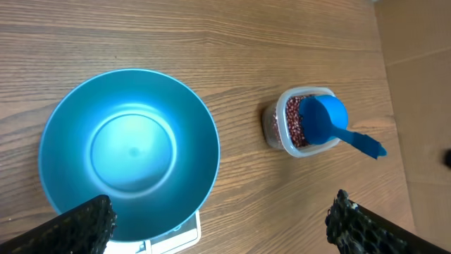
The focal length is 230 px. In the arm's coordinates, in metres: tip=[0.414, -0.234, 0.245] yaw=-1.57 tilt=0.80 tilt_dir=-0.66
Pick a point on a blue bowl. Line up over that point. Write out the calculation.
Blue bowl: at (129, 148)
Where the gripper would land: (128, 176)
Offset right in the picture ≈ -0.002 m
Offset up in the picture ≈ 0.034 m
Picture right, in the arm's axes = (cos(yaw), sin(yaw)) = (cos(-1.57), sin(-1.57)) = (0.001, -1.000)
Picture up, in the arm's axes = (-sin(yaw), cos(yaw)) = (1.000, 0.001)
Move = offset right × picture right + offset up × picture up = -0.002 × (0.001, -1.000) + 0.034 × (1.000, 0.001) = (0.034, 0.002) m
New position = tip + move = (0.414, -0.234) + (0.034, 0.002) = (0.448, -0.232) m
Length of the move = √(0.034² + 0.002²) = 0.034 m
Lined up to begin with (within 0.02 m)? 0.034 ≥ 0.02, so no
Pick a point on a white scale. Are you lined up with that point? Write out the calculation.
White scale: at (182, 238)
Where the gripper would land: (128, 176)
Offset right in the picture ≈ 0.079 m
Offset up in the picture ≈ -0.090 m
Picture right, in the arm's axes = (cos(yaw), sin(yaw)) = (cos(-1.57), sin(-1.57)) = (0.001, -1.000)
Picture up, in the arm's axes = (-sin(yaw), cos(yaw)) = (1.000, 0.001)
Move = offset right × picture right + offset up × picture up = 0.079 × (0.001, -1.000) + (-0.090) × (1.000, 0.001) = (-0.090, -0.079) m
New position = tip + move = (0.414, -0.234) + (-0.090, -0.079) = (0.324, -0.313) m
Length of the move = √((-0.090)² + (-0.079)²) = 0.120 m
Lined up (within 0.02 m)? 0.120 ≥ 0.02, so no
